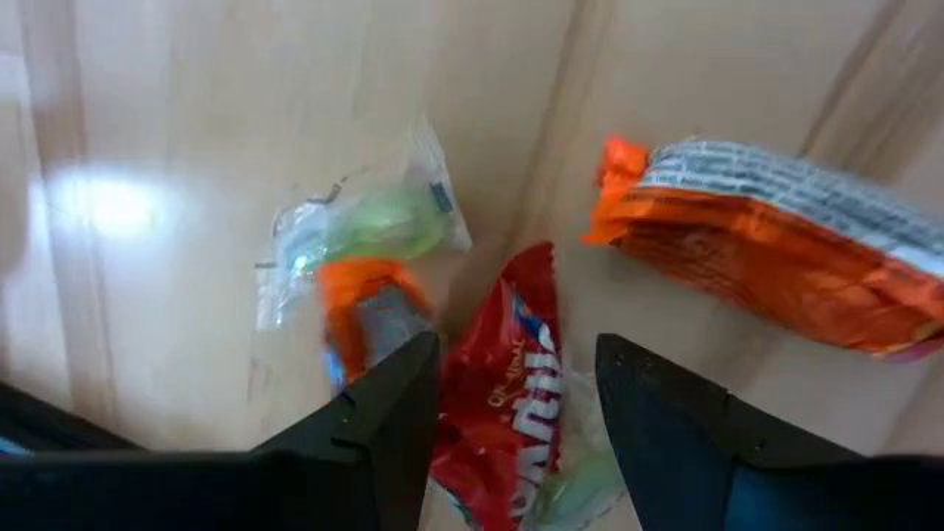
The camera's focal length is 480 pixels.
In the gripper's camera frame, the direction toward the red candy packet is down.
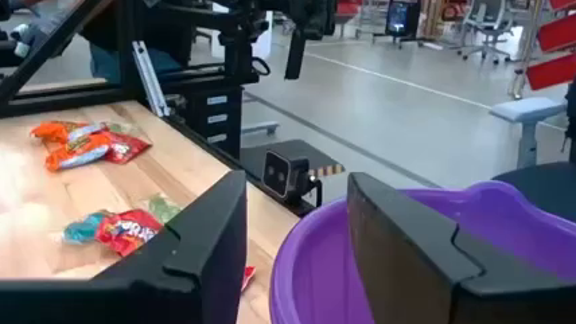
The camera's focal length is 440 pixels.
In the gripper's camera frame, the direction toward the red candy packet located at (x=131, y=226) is down.
